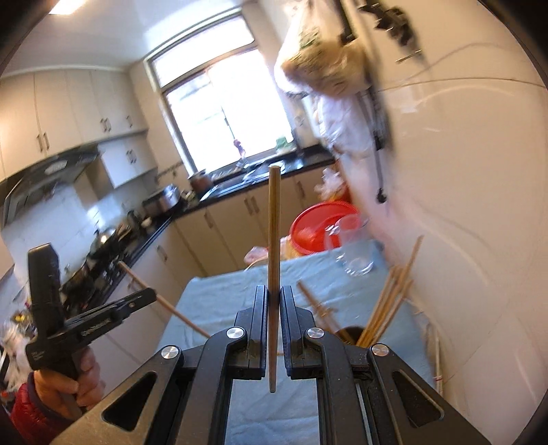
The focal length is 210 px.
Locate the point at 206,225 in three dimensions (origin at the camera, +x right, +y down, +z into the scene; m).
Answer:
(-0.534, -0.095, 1.727)

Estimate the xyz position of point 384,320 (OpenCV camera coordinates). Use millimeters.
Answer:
(171, 125, 262)

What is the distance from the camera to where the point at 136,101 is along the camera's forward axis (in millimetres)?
1560

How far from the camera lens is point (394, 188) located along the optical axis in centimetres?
56.4

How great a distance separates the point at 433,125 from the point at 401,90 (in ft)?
0.380

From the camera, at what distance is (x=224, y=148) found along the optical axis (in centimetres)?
201.5

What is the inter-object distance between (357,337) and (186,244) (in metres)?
1.781

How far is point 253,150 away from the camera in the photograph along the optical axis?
1.981 m

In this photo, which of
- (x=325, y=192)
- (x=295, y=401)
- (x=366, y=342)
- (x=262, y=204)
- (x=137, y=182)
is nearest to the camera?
(x=366, y=342)

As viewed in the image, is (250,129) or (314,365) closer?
(314,365)

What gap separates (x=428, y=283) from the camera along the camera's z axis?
45.6 cm

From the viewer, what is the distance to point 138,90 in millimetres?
1537

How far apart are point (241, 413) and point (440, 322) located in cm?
53.5

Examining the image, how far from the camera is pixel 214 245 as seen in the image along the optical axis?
6.001ft

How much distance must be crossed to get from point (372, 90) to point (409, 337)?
615 millimetres

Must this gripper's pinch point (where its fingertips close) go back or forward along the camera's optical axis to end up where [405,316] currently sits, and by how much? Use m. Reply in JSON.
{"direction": "forward", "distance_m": 0.242}

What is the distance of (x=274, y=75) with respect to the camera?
1.516 metres

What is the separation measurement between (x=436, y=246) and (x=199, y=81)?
2.356m

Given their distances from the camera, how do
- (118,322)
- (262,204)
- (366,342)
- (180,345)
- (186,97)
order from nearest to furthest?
(118,322)
(366,342)
(180,345)
(262,204)
(186,97)

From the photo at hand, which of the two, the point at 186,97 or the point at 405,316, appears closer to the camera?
the point at 405,316

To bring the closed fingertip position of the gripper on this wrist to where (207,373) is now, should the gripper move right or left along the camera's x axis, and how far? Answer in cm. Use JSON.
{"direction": "left", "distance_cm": 2.2}

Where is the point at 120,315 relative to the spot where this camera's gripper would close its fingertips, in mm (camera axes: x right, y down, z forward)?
(-138, 35, 17)

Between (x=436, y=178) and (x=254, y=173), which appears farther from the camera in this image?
(x=254, y=173)

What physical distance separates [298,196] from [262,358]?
5.026 feet

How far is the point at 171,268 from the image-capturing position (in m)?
1.549

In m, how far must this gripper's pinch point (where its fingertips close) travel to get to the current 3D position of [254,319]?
0.041

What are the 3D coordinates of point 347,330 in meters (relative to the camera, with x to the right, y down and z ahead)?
(0.133, 0.160, 0.317)
